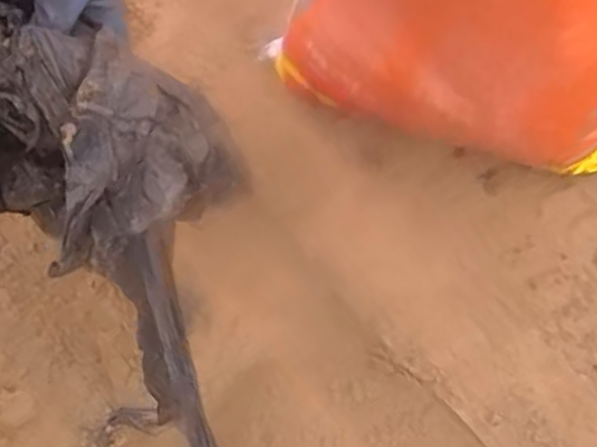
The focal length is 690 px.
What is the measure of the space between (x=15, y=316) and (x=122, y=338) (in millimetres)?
176

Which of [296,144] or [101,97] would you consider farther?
[296,144]

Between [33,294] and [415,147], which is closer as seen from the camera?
[33,294]

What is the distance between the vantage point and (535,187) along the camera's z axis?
968 millimetres

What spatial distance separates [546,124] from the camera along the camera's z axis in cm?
78.9

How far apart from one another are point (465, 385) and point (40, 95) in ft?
1.688

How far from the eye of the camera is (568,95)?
2.480 ft

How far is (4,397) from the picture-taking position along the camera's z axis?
2.500 feet

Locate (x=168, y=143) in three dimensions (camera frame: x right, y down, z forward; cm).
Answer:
(-9.0, -5.3, 48.0)

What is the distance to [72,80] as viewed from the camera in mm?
446

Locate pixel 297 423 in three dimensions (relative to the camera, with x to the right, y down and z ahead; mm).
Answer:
(-2, 202, 687)

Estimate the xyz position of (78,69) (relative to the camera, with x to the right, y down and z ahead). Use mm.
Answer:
(-142, -97, 448)

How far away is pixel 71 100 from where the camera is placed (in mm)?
443

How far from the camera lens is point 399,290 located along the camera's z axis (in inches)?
31.99

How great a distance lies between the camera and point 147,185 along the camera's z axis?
1.524 ft

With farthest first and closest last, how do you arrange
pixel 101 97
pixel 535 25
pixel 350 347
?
pixel 350 347
pixel 535 25
pixel 101 97

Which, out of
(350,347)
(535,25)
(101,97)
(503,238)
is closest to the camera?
(101,97)

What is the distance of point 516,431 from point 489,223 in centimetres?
30.7

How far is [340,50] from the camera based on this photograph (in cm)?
91.1

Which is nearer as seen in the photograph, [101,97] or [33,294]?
[101,97]

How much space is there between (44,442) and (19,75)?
462mm

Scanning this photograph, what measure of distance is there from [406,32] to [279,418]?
423mm

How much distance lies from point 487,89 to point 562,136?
0.103m
